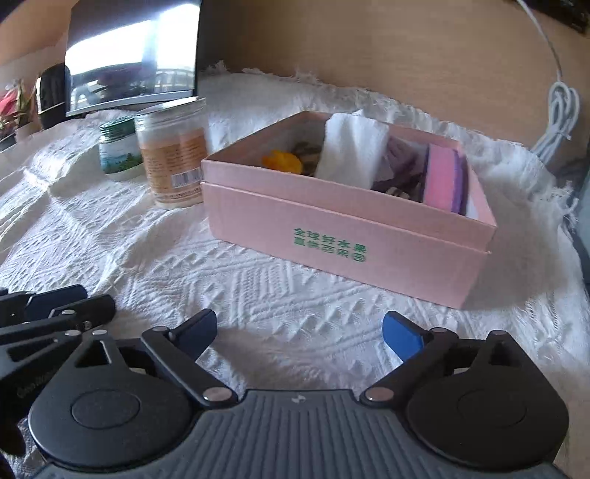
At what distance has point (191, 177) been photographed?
23.4cm

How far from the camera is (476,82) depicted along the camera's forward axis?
258mm

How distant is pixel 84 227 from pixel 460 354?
1.048 ft

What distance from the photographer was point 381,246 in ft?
0.514

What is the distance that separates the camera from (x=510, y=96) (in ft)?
0.786

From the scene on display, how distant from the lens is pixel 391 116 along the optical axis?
1.087 feet

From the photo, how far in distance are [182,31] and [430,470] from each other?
1.573 feet

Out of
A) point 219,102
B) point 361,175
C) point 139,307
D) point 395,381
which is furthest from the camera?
point 219,102

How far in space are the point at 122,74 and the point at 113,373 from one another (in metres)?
0.610

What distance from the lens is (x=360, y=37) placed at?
11.92 inches

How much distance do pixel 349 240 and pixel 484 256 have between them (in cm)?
8.2

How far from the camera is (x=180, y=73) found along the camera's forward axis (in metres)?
0.318

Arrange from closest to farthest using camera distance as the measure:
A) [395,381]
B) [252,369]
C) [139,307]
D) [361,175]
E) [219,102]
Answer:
[395,381] → [252,369] → [139,307] → [361,175] → [219,102]

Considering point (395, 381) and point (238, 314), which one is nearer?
point (395, 381)

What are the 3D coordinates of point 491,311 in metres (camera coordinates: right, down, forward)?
(0.134, 0.043, 0.156)

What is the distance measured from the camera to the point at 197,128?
0.219 metres

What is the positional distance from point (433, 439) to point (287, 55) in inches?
19.25

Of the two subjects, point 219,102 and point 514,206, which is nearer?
point 514,206

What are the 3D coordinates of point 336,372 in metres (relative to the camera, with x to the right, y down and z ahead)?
(0.018, 0.063, 0.132)

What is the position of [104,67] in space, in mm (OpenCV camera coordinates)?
(-457, -428, 407)

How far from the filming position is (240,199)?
0.581 feet

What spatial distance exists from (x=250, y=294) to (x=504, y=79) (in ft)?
1.300
